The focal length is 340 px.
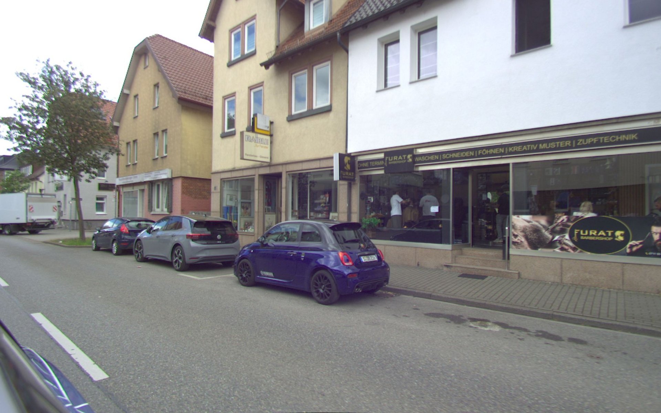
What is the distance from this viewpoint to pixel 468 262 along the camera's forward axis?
8.66 m

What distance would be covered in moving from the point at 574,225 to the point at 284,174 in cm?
987

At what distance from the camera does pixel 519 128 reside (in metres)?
7.67

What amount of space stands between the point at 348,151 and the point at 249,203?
8380 mm

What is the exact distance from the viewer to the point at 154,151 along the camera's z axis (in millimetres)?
20744

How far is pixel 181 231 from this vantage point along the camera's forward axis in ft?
31.4

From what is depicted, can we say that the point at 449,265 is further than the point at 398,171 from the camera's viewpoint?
No

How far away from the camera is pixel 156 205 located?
815 inches

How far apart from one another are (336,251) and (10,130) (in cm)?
1831

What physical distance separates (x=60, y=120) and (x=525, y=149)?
20.1 m

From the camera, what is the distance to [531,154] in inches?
298

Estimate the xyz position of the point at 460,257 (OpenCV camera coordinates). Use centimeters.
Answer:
(343, 129, 872)

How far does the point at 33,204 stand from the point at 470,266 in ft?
98.2

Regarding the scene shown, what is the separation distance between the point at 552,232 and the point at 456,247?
7.24ft

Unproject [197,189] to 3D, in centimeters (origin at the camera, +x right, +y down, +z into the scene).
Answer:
(-712, -84, 1906)

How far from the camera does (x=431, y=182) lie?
1179cm

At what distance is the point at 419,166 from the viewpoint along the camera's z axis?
941cm

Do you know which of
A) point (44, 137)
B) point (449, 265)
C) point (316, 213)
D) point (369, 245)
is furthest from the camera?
point (44, 137)

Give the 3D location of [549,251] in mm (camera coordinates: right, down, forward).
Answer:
(4799, 964, 7364)

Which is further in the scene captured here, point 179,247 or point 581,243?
point 179,247

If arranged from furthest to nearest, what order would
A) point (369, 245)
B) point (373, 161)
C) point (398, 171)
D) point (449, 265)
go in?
1. point (373, 161)
2. point (398, 171)
3. point (449, 265)
4. point (369, 245)

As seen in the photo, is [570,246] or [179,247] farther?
[179,247]

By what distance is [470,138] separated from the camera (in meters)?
8.39
